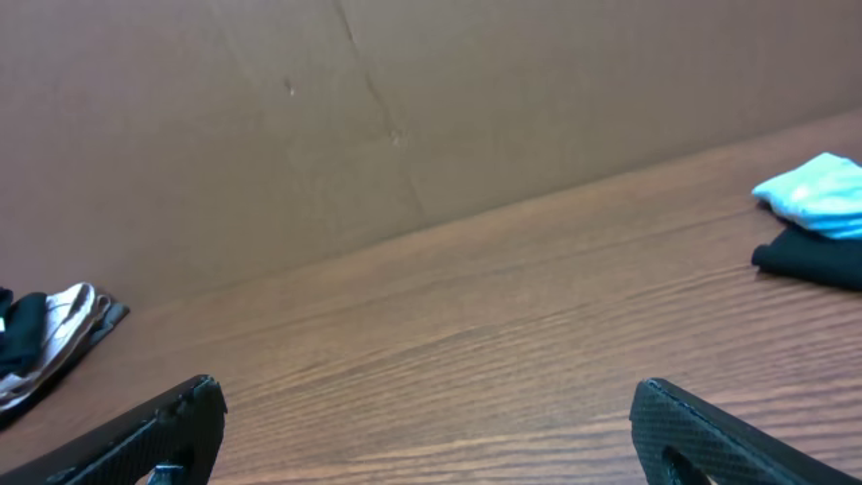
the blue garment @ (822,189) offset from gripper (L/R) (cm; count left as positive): -32.6
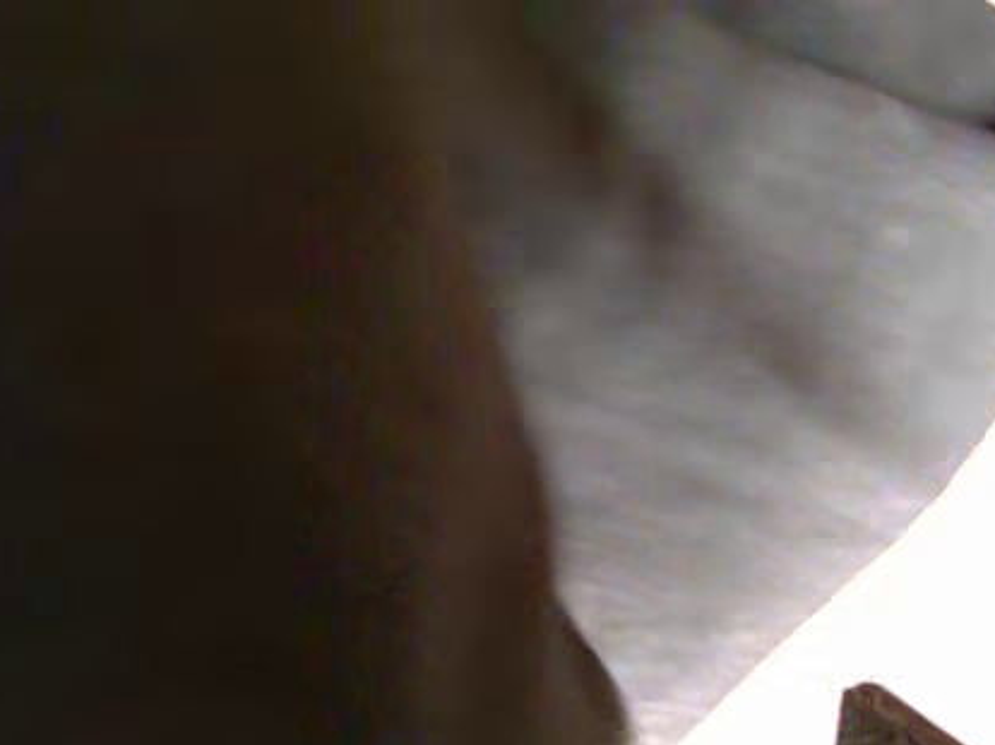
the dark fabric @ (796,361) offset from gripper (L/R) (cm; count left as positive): -3.9
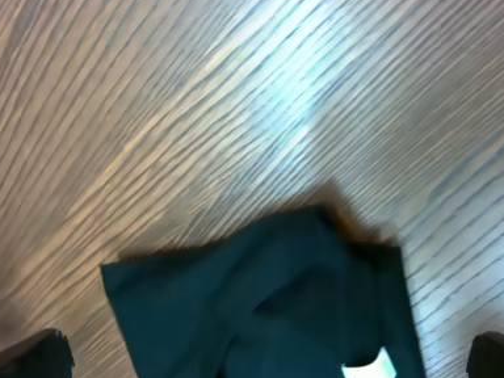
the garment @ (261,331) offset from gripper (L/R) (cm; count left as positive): 0.6
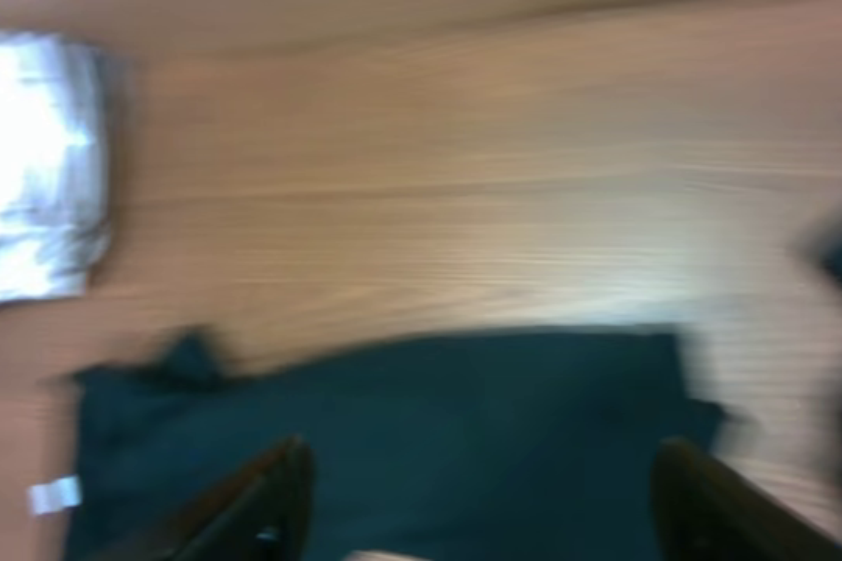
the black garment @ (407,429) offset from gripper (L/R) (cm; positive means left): 6.1
